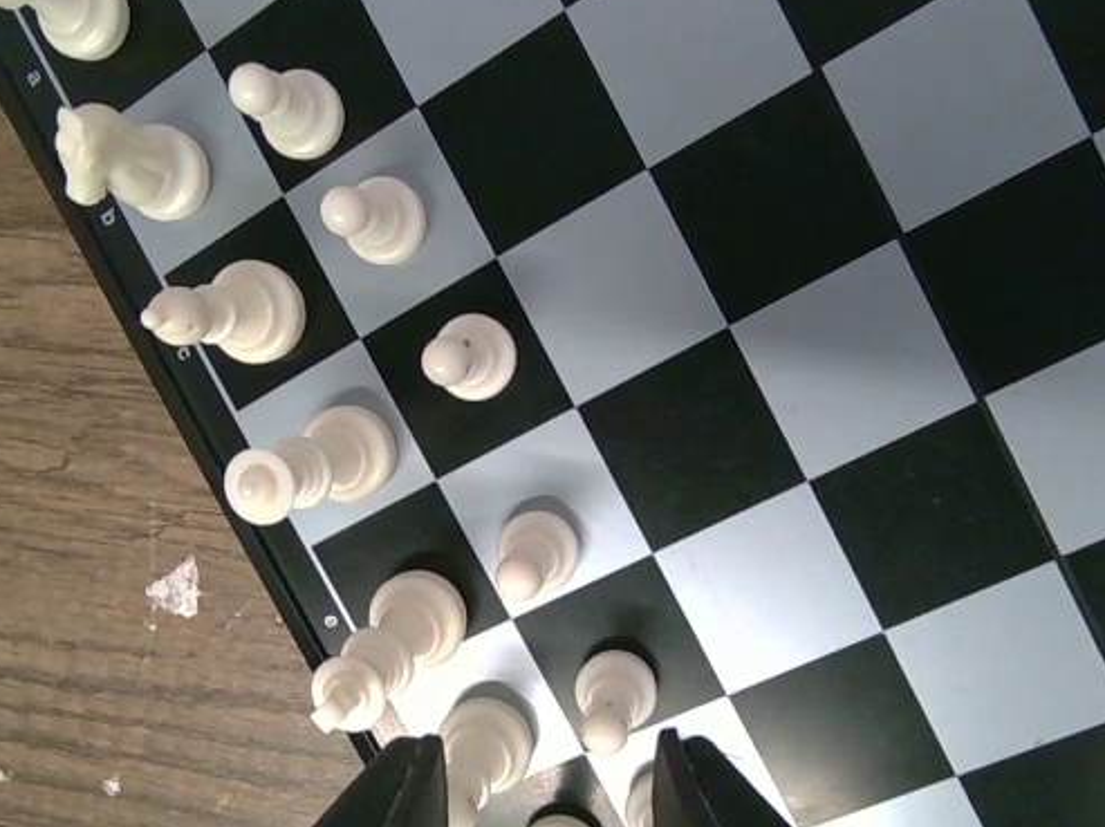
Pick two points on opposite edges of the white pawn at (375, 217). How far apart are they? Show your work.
Actual size: about 1.5 cm
Edges: (350, 245), (406, 184)
Size in pixels = sqrt((406 - 350)^2 + (245 - 184)^2) = 83 px
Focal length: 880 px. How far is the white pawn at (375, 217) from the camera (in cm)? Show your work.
Depth = focal length * actual size / size in pixels = 880 * 1.5 / 83 = 15.9 cm
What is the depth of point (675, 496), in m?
0.165
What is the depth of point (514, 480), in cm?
17.0
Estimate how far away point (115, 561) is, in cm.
21.2
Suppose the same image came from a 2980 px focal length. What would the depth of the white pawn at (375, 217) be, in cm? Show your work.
Depth = focal length * actual size / size in pixels = 2980 * 1.5 / 83 = 53.9 cm
